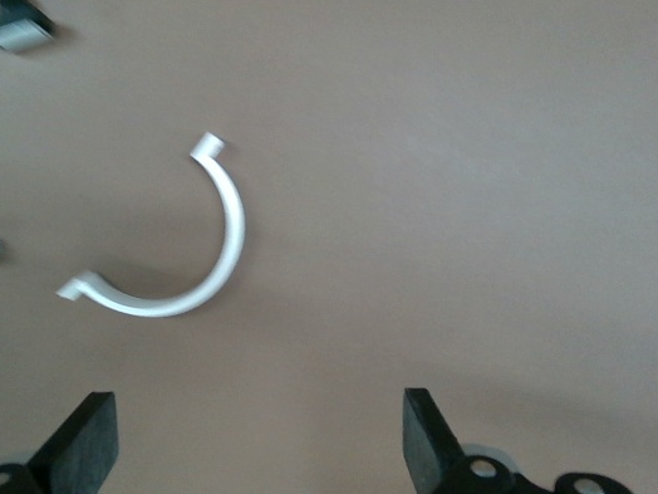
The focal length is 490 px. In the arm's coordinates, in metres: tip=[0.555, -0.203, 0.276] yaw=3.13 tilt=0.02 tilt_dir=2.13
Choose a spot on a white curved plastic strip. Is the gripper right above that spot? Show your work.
White curved plastic strip: pixel (89, 285)
Where the gripper would land: (277, 251)
Error right in the picture ≈ -0.167 m
Error up in the picture ≈ -0.025 m
Picture right, in the arm's axes = (cos(yaw), sin(yaw)) = (cos(3.13), sin(3.13)) = (-1.000, 0.012)
Picture up, in the arm's axes = (-sin(yaw), cos(yaw)) = (-0.012, -1.000)
Move = error right · picture right + error up · picture up = -0.167 · (-1.000, 0.012) + (-0.025) · (-0.012, -1.000) = (0.167, 0.023) m
Target = tip + move = (0.555, -0.203) + (0.167, 0.023) = (0.722, -0.180) m
Distance to move = √(0.167² + 0.023²) = 0.169 m
Lined up (within 0.02 m)? 0.169 ≥ 0.02, so no
